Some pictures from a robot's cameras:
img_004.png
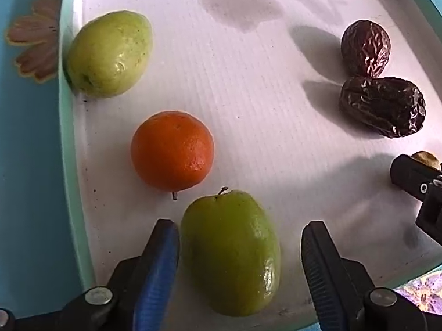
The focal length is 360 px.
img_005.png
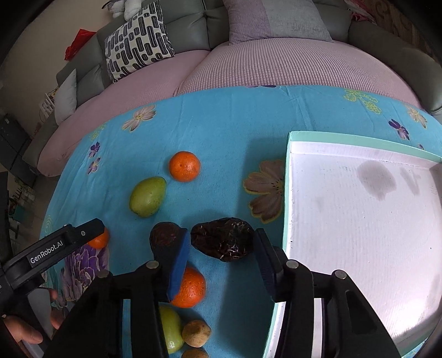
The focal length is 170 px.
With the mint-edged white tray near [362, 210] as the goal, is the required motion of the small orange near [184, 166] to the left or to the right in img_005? Right.
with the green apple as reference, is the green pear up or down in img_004 Up.
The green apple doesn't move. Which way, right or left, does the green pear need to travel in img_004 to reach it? Right.
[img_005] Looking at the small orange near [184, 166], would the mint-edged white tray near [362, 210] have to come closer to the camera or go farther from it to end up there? Farther.
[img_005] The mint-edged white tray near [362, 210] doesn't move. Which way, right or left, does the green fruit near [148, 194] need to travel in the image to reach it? Right.
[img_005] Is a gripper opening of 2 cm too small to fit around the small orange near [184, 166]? Yes.
